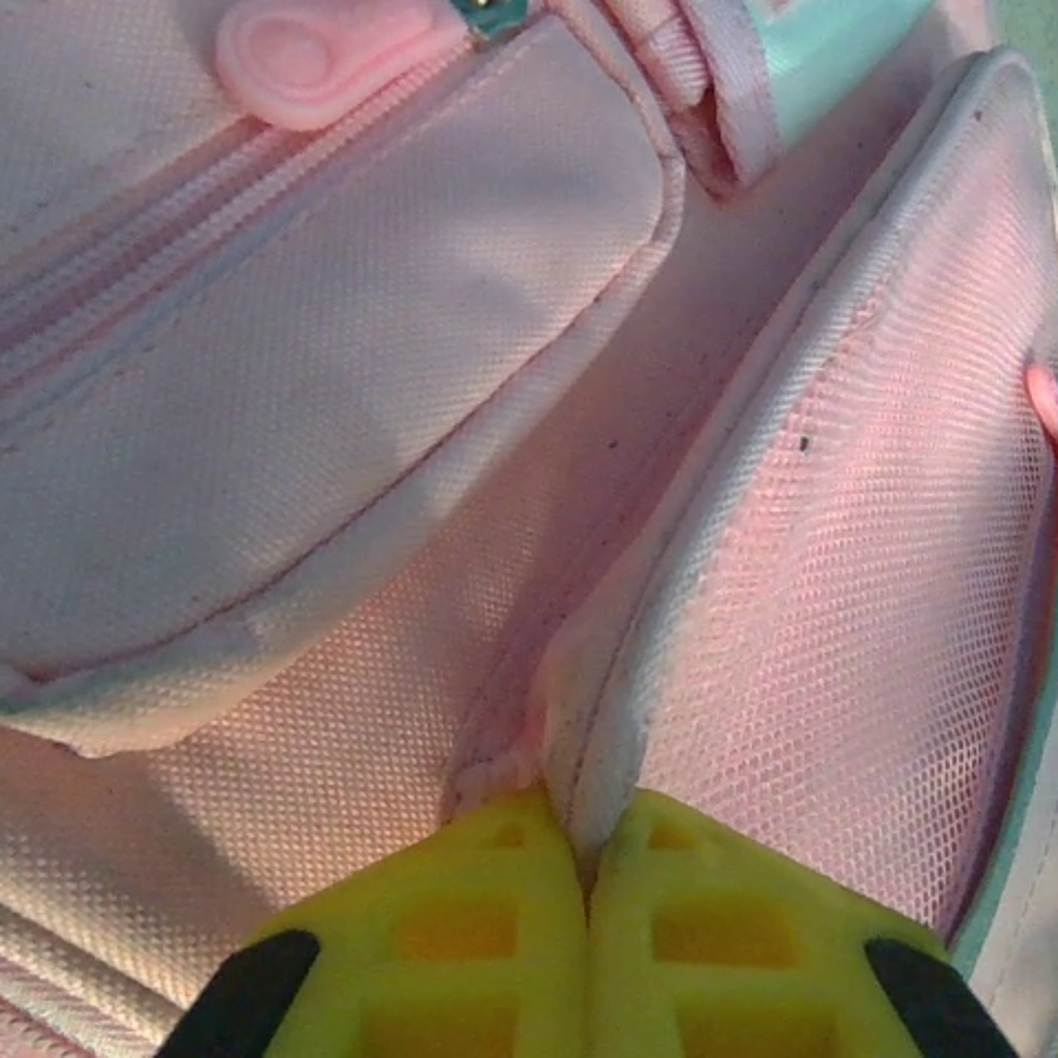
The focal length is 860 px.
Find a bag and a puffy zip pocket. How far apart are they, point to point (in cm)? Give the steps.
Bag: pixel (435, 413), depth ≈ 11.0 cm
Puffy zip pocket: pixel (162, 452), depth ≈ 9.2 cm
Offset across the image ≈ 2.8 cm
Depth offset = 11.0 - 9.2 = 1.8 cm
Straight-line distance = √(offset across the image² + depth offset²) = √(2.8² + 1.8²) = 3.3 cm
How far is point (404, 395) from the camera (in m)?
0.11
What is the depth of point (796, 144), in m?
0.16
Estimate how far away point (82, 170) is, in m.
0.09
